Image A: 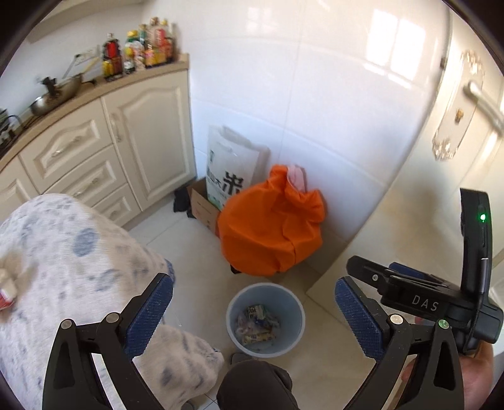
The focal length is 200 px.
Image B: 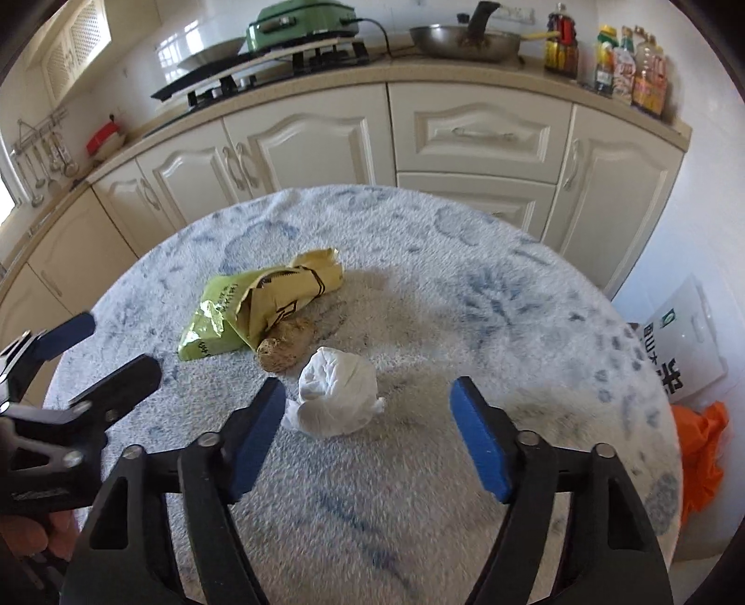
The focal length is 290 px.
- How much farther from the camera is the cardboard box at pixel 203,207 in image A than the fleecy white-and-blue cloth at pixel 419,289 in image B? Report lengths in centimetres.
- 74.4 cm.
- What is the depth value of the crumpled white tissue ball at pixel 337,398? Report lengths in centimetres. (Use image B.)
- 10.9 cm.
